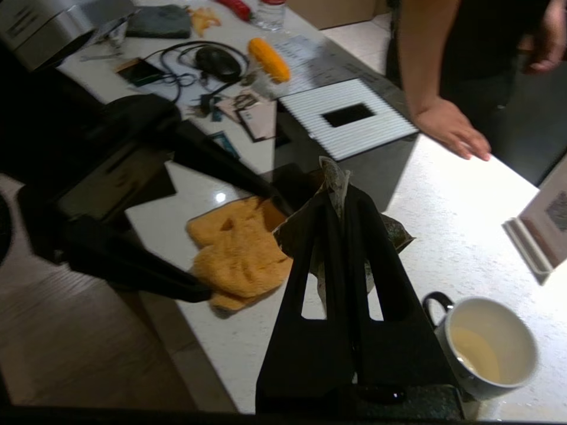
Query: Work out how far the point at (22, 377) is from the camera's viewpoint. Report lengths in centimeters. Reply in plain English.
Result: Measured from the camera, the point at (22, 377) is 119.2 cm away.
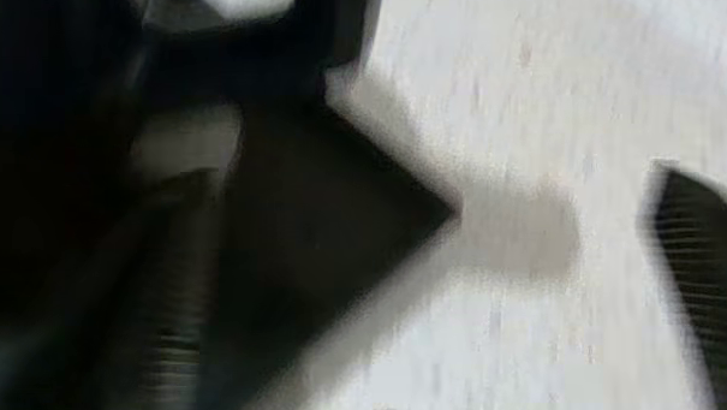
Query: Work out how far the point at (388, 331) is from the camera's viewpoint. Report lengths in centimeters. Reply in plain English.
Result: Measured from the camera, the point at (388, 331) is 20.0 cm away.
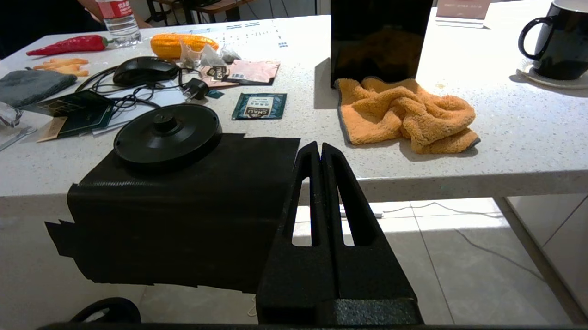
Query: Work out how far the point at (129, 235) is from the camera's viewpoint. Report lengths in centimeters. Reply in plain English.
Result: Measured from the camera, the point at (129, 235) is 35.8 cm away.
